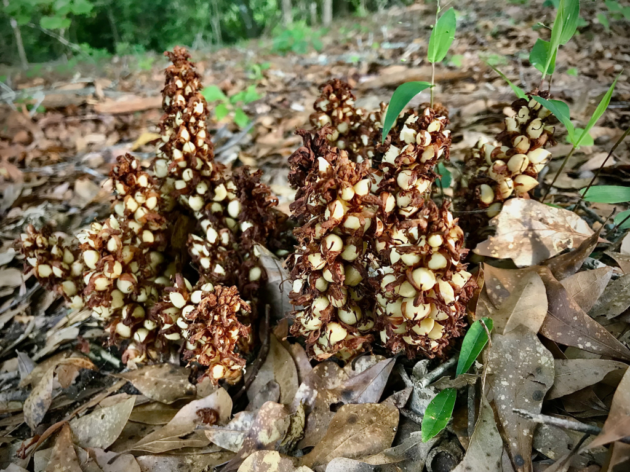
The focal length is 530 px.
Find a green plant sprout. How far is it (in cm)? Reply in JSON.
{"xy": [231, 103], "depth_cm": 60.6}
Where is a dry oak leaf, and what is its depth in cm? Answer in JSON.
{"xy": [532, 232], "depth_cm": 25.8}
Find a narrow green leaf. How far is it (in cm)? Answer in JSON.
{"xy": [598, 110], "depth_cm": 24.7}
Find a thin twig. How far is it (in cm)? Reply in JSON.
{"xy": [261, 354], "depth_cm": 27.2}
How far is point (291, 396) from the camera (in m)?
0.25
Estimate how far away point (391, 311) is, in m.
0.21
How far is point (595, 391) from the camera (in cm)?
21.6
